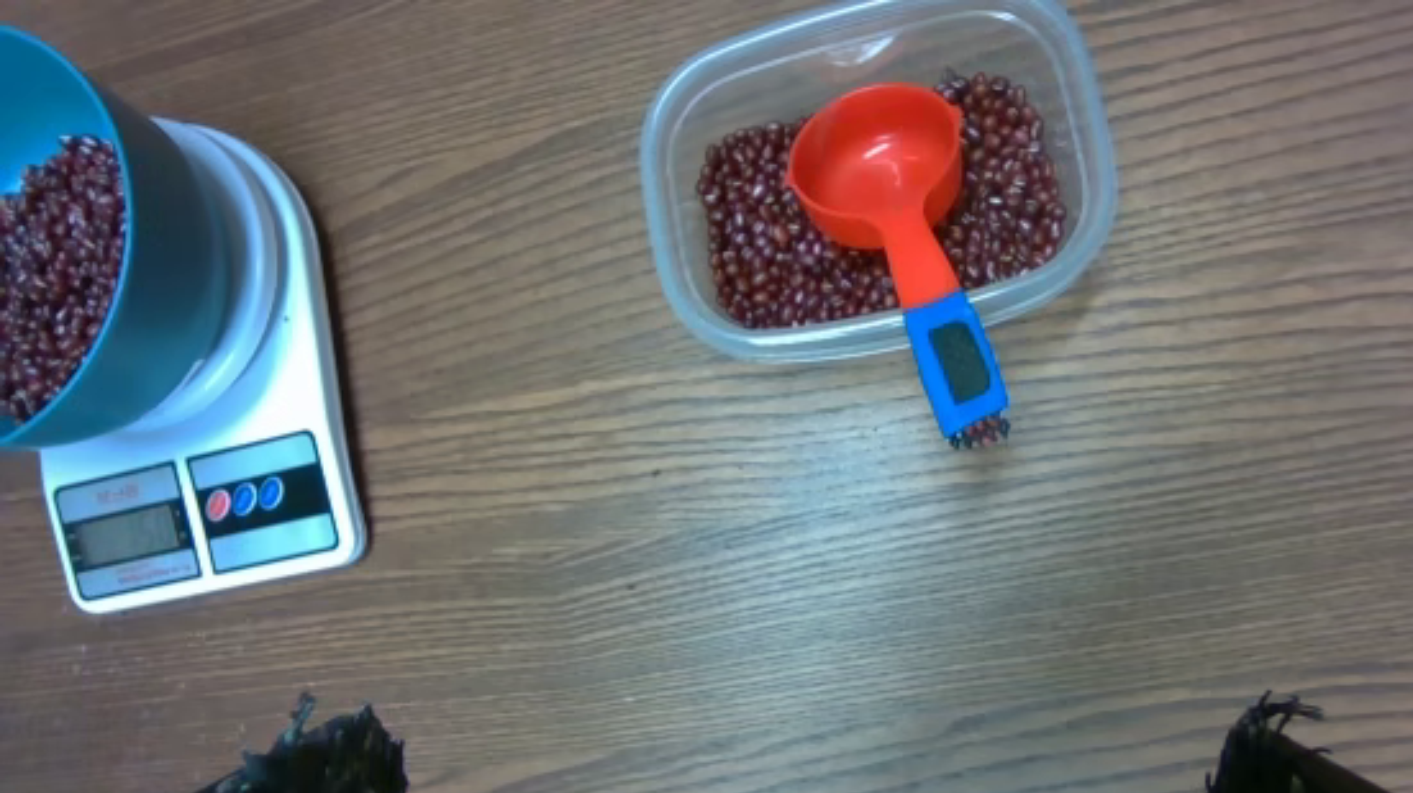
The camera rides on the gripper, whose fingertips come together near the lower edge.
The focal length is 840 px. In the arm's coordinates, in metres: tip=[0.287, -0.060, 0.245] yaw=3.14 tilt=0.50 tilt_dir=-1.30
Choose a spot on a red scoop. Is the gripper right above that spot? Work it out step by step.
Red scoop: at (878, 160)
Where the gripper would land: (905, 572)
Gap right in the image ≈ -0.009 m
Gap up in the image ≈ 0.165 m
Image right, in the arm's axes = (cos(yaw), sin(yaw)) = (cos(3.14), sin(3.14)) = (-1.000, 0.002)
Image up, in the arm's axes = (-sin(yaw), cos(yaw)) = (-0.002, -1.000)
Move = gap right × image right + gap up × image up = -0.009 × (-1.000, 0.002) + 0.165 × (-0.002, -1.000) = (0.009, -0.165) m
Target = tip + move = (0.287, -0.060) + (0.009, -0.165) = (0.296, -0.225) m
Distance to move = √(0.009² + (-0.165)²) = 0.165 m
Lined up (within 0.02 m)? 0.165 ≥ 0.02, so no
